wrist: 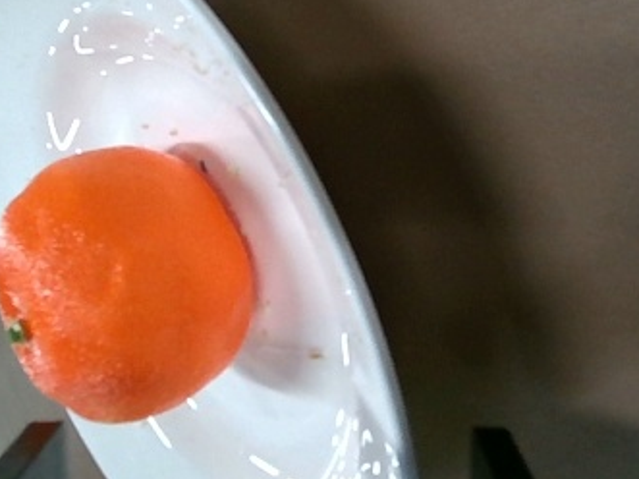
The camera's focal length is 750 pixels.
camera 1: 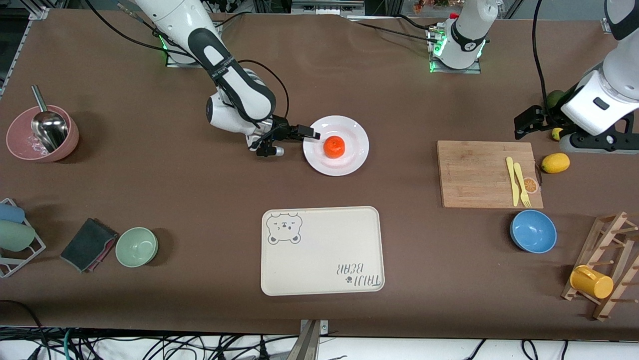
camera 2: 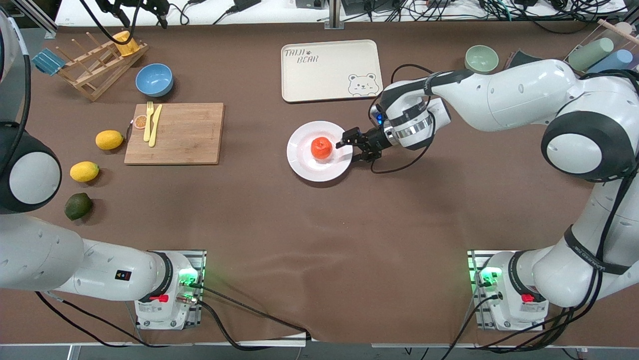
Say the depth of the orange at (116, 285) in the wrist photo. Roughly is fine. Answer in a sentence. The distance from the camera to the orange at (116, 285) in the wrist photo comes out to 17 centimetres.
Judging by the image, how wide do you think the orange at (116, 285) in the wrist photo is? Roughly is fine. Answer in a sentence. The true width of the orange at (116, 285) in the wrist photo is 6 centimetres.
